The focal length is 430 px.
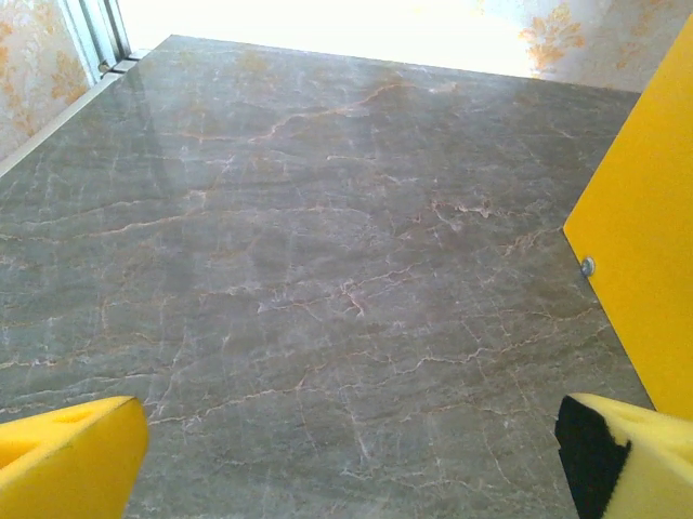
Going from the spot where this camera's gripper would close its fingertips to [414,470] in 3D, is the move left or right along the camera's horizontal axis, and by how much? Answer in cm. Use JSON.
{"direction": "right", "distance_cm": 2.6}

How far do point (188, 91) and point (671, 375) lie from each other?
0.363 meters

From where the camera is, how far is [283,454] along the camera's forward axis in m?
0.159

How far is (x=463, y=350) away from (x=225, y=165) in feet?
0.615

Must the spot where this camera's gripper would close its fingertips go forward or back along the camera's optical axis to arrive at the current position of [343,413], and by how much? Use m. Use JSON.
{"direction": "forward", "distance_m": 0.078}

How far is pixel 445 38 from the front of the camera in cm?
39.6

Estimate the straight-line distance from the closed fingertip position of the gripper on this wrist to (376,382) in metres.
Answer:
0.091

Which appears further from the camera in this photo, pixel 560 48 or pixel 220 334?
pixel 560 48

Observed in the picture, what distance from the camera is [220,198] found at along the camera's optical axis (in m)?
0.257

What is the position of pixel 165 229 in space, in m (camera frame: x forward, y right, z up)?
(0.235, -0.098, 0.017)

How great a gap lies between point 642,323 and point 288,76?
1.063 ft

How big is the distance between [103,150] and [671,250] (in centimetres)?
32.3

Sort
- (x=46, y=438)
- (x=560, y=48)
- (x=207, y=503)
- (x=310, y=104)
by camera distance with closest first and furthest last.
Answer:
(x=46, y=438)
(x=207, y=503)
(x=310, y=104)
(x=560, y=48)

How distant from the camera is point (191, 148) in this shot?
0.290m

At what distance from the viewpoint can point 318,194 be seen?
0.871 ft

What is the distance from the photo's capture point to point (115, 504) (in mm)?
86

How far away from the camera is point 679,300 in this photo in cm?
17.3

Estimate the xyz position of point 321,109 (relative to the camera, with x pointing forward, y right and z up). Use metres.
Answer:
(0.339, -0.016, 0.120)

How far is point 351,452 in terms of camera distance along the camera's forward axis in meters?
0.161

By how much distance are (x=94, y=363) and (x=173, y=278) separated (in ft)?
0.172

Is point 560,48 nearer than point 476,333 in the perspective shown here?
No

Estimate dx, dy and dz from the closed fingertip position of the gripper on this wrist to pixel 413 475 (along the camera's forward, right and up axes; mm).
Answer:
(63, 25, -45)

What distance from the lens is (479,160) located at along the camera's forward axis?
0.304 meters

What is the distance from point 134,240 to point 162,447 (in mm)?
116

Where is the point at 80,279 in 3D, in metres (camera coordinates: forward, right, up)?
(0.208, -0.128, -0.009)

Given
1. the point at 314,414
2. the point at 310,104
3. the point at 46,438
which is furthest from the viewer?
the point at 310,104

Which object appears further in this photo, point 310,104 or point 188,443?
point 310,104
